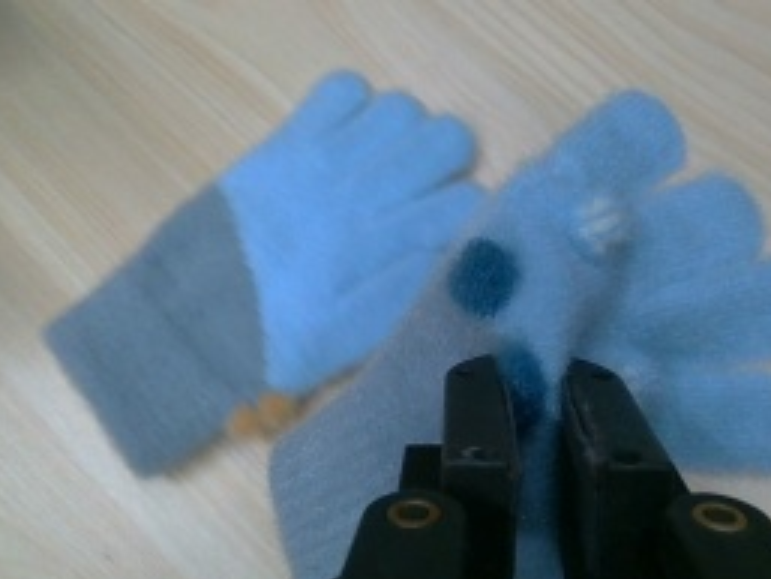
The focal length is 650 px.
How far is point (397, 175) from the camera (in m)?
0.199
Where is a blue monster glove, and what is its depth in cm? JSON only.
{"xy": [268, 283], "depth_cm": 18.9}
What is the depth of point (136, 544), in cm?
18.4
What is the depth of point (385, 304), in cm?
19.0
